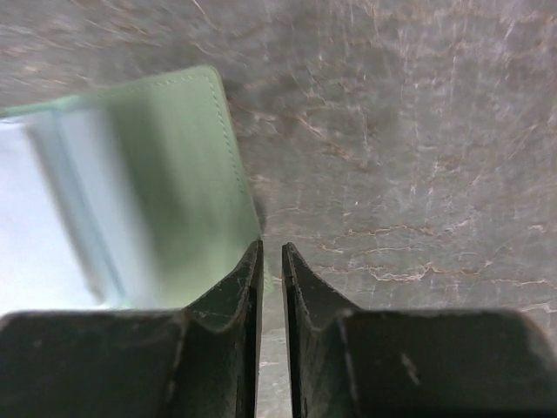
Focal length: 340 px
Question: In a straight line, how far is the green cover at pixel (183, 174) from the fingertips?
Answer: 59 millimeters

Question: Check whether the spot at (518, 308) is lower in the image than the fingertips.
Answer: yes

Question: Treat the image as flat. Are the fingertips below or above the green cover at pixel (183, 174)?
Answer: below

